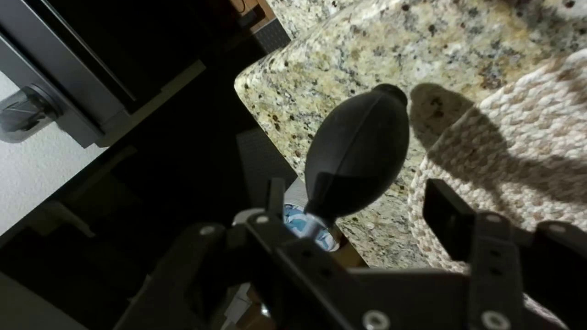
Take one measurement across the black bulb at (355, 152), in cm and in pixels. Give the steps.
Physical size ≈ 4.8 cm
Edges: (317, 131), (397, 175)
Size in the image = √((397 − 317)² + (175 − 131)²) = 91 px
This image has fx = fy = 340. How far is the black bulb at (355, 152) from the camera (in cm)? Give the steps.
Distance = focal length × physical size ÷ size in the image = 340 × 4.8 ÷ 91 = 17.9 cm
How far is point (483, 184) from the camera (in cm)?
25.8
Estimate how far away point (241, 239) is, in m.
0.118
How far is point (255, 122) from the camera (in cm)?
199.3
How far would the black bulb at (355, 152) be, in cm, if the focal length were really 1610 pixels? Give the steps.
Distance = focal length × physical size ÷ size in the image = 1610 × 4.8 ÷ 91 = 84.9 cm
